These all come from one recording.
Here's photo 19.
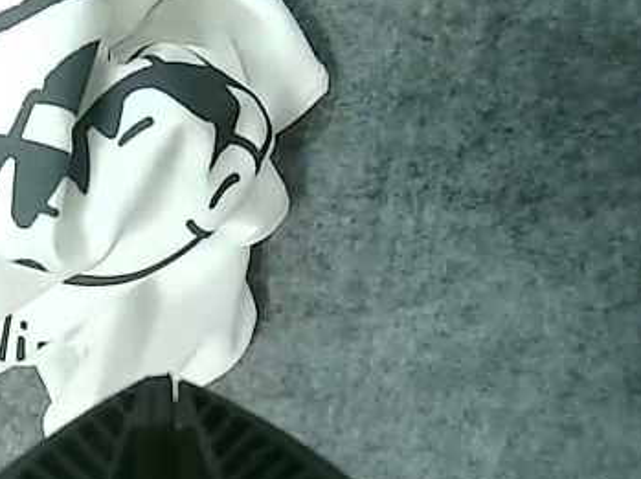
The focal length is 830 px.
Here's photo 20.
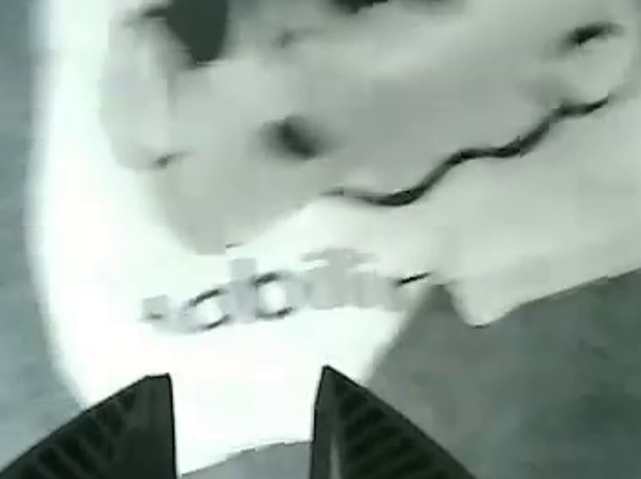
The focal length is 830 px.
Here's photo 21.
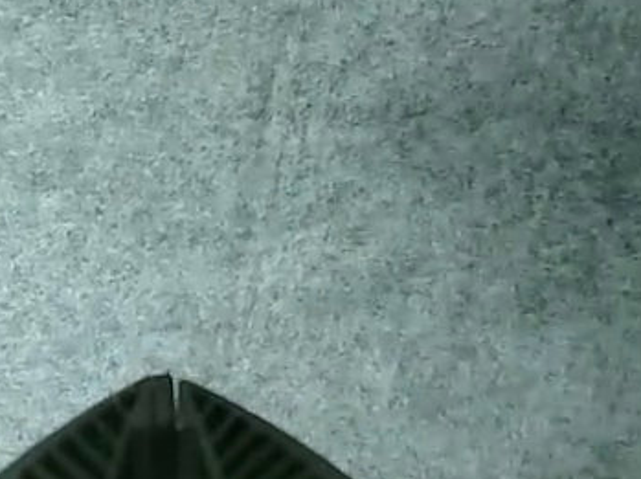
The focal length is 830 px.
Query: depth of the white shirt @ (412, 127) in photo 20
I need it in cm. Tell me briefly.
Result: Estimated at 22.0 centimeters.
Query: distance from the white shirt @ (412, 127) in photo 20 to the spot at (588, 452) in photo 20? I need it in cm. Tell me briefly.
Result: 10.9 centimeters or so.
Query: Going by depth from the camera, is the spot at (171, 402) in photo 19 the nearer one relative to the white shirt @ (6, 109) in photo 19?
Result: Yes
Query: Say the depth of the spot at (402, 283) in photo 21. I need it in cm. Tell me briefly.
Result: 24.6 centimeters, roughly.
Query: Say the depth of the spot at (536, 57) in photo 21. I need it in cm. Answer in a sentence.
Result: Its depth is about 24.3 centimeters.
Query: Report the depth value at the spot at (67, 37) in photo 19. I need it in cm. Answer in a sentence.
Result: The spot at (67, 37) in photo 19 sits about 17.2 centimeters away.
